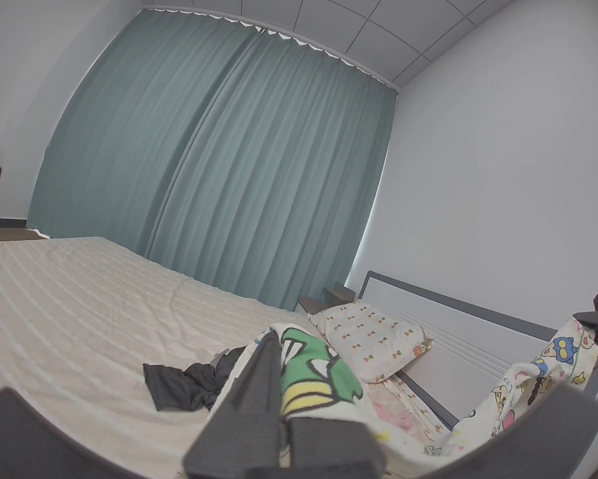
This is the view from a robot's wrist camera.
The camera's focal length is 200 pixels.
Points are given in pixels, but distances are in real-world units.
Between pixel 140,369 and pixel 318,48, how far is it?
=> 2.76 meters
What's the camera's distance to pixel 438,155?
=> 1.14 meters
which is deeper pixel 130,325 or pixel 418,84
=> pixel 418,84
Could you work out the distance between pixel 418,84 and pixel 419,189?
=> 1.24 meters
Identify whichever of pixel 155,196 and pixel 140,369 lies farther from the camera.
=> pixel 155,196
